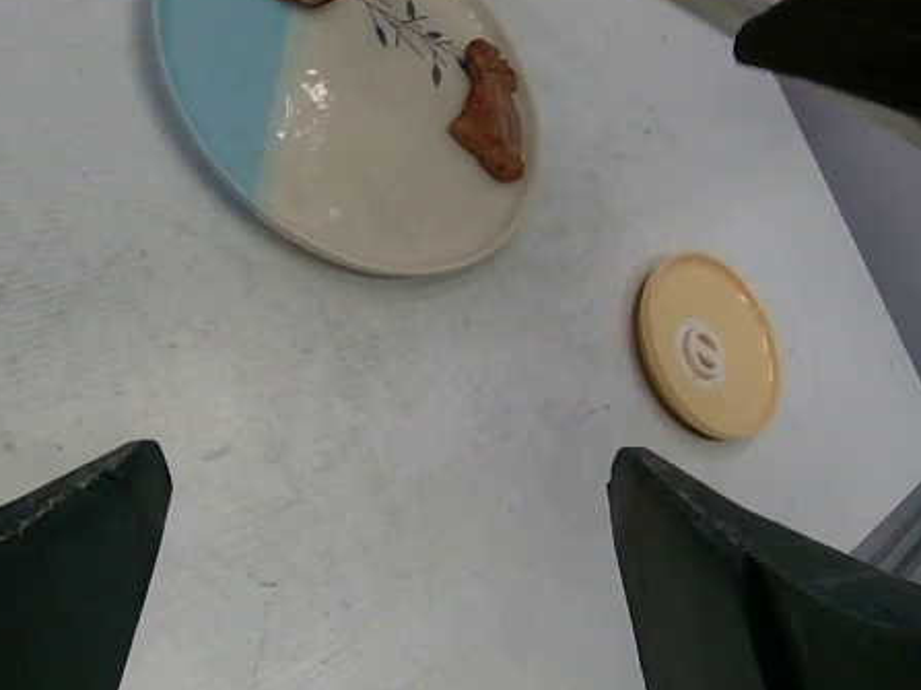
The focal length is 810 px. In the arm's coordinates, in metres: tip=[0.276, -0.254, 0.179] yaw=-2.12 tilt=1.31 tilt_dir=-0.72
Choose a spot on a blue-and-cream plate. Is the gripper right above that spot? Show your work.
Blue-and-cream plate: pixel (320, 112)
Going straight down, the gripper lands at: (137, 568)
Offset right in the picture ≈ 0.052 m
Offset up in the picture ≈ 0.209 m
Picture right, in the arm's axes = (cos(yaw), sin(yaw)) = (cos(-2.12), sin(-2.12)) = (-0.522, -0.853)
Picture up, in the arm's axes = (-sin(yaw), cos(yaw)) = (0.853, -0.522)
Move = offset right × picture right + offset up × picture up = 0.052 × (-0.522, -0.853) + 0.209 × (0.853, -0.522) = (0.151, -0.153) m
New position = tip + move = (0.276, -0.254) + (0.151, -0.153) = (0.427, -0.407) m
Length of the move = √(0.151² + (-0.153)²) = 0.215 m
Lined up (within 0.02 m)? 0.215 ≥ 0.02, so no
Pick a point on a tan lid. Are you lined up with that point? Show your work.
Tan lid: pixel (709, 349)
Going straight down, the gripper lands at: (137, 568)
Offset right in the picture ≈ 0.306 m
Offset up in the picture ≈ 0.149 m
Picture right, in the arm's axes = (cos(yaw), sin(yaw)) = (cos(-2.12), sin(-2.12)) = (-0.522, -0.853)
Picture up, in the arm's axes = (-sin(yaw), cos(yaw)) = (0.853, -0.522)
Move = offset right × picture right + offset up × picture up = 0.306 × (-0.522, -0.853) + 0.149 × (0.853, -0.522) = (-0.033, -0.339) m
New position = tip + move = (0.276, -0.254) + (-0.033, -0.339) = (0.243, -0.593) m
Length of the move = √((-0.033)² + (-0.339)²) = 0.341 m
Lined up (within 0.02 m)? 0.341 ≥ 0.02, so no
